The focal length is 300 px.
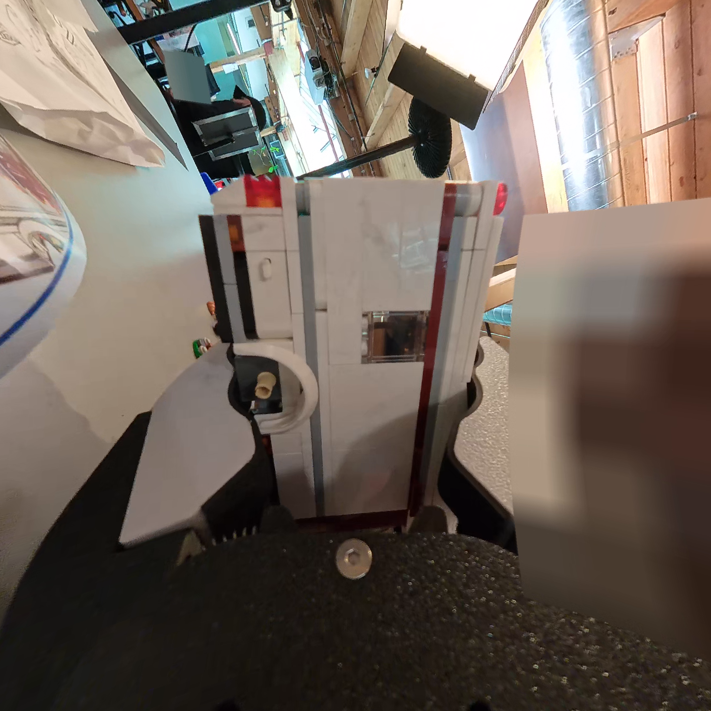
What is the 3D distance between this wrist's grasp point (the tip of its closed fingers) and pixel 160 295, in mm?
174

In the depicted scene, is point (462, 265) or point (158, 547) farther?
point (462, 265)

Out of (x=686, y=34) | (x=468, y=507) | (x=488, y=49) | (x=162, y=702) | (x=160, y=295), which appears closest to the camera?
(x=162, y=702)

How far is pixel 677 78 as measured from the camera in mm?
1744

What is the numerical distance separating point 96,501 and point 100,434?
0.081 m

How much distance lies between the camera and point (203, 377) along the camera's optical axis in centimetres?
9.7

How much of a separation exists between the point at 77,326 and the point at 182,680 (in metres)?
0.152

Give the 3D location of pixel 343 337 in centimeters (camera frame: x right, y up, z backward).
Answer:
(-0.4, 0.5, -8.7)

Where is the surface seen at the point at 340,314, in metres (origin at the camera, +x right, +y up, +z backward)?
(-0.004, 0.012, -0.085)

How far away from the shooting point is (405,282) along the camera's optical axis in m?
0.083

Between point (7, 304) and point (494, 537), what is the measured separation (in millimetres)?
115

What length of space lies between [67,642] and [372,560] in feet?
0.152

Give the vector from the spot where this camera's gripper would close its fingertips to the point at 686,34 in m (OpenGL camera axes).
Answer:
(1.837, 1.769, -1.510)

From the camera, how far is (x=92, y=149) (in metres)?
0.200

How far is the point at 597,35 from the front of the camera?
4.697 ft

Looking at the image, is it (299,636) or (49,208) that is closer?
(299,636)

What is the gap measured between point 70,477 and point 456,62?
0.894 meters

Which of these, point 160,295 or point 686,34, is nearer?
point 160,295

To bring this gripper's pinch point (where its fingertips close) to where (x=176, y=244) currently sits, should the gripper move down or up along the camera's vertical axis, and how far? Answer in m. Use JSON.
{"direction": "up", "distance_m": 0.105}

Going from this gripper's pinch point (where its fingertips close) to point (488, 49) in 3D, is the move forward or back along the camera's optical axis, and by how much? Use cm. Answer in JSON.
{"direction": "forward", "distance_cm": 42.9}

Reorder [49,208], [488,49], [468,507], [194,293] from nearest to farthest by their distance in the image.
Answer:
[468,507] → [49,208] → [194,293] → [488,49]

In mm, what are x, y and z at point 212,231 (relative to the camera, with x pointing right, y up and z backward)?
(-36, 31, -74)

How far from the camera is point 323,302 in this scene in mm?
83

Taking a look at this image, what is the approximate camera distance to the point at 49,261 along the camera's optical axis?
75 mm

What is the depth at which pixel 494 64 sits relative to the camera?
0.591 meters

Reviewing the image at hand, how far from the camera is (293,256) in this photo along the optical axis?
0.255ft
